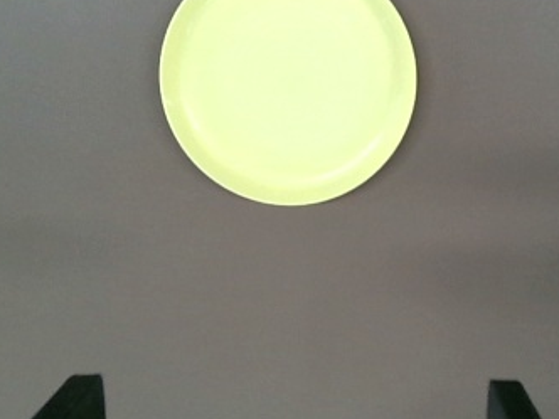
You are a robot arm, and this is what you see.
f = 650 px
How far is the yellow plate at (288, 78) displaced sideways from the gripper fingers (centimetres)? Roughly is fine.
About 3 centimetres left.
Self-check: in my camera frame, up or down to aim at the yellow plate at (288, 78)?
Shift up, then it points at the yellow plate at (288, 78).
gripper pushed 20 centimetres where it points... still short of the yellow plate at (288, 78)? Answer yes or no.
Yes.
